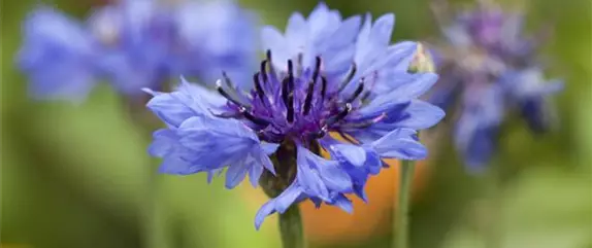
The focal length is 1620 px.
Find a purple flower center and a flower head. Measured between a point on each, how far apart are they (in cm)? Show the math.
Purple flower center: pixel (295, 102), depth ≈ 23.1 cm
Flower head: pixel (304, 113), depth ≈ 22.9 cm
Difference in the image plane ≈ 0.2 cm
Depth difference = 23.1 − 22.9 = 0.2 cm
Straight-line distance = √(difference in the image plane² + depth difference²) = √(0.2² + 0.2²) = 0.3 cm
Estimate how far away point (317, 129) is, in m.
0.23
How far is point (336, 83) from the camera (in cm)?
23.7
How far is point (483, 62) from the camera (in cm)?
30.0
